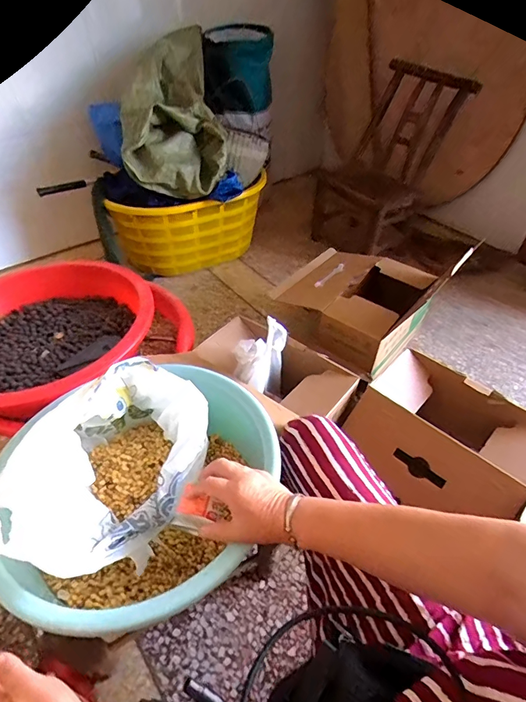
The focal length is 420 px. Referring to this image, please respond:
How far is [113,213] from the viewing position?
1553 millimetres

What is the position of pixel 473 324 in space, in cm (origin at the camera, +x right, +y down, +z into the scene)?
(78.1, -9.8, 153.7)

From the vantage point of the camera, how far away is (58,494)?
0.489 m

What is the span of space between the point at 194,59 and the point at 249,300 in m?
0.871

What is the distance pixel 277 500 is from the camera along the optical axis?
46.1 centimetres

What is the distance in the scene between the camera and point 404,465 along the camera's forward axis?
35.65 inches

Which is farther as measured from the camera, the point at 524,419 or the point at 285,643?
the point at 524,419

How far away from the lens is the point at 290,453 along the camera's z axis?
59.8 cm

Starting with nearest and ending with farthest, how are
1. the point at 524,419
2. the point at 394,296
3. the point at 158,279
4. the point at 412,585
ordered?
the point at 412,585 → the point at 524,419 → the point at 394,296 → the point at 158,279

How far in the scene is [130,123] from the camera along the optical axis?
1383mm

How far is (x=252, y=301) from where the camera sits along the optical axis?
5.363 ft

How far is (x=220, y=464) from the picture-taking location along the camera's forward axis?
51.1 centimetres

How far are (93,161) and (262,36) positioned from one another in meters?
0.793

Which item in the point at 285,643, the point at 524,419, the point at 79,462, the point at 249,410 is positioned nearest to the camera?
the point at 79,462

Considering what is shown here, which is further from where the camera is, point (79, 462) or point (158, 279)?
point (158, 279)

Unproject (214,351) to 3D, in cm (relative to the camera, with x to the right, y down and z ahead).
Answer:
(-13.1, 0.2, 111.9)

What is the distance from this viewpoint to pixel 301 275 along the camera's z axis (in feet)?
4.740

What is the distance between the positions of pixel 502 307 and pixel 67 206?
1.759m

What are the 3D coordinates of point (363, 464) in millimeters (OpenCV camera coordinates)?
(140, 157, 576)

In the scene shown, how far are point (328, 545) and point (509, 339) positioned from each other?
1.332 metres

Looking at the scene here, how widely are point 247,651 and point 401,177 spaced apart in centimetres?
187.3

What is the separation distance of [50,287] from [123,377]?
0.683 m

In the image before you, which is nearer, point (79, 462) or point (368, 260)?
point (79, 462)
